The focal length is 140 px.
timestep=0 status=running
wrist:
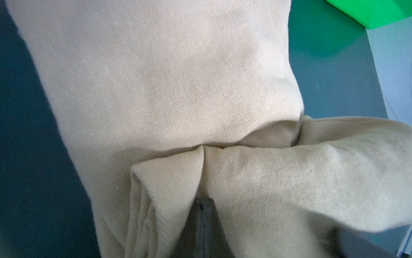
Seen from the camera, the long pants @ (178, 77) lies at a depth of 0.089 metres.
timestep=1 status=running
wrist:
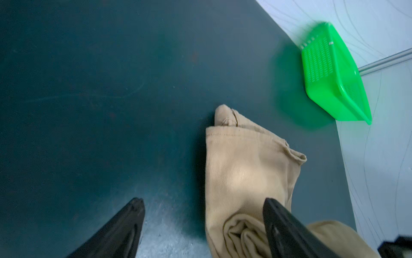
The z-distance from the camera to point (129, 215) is 0.079 metres.
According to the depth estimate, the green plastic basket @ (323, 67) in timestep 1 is 0.423 metres from the camera.
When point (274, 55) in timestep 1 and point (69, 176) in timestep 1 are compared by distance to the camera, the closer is point (69, 176) in timestep 1.
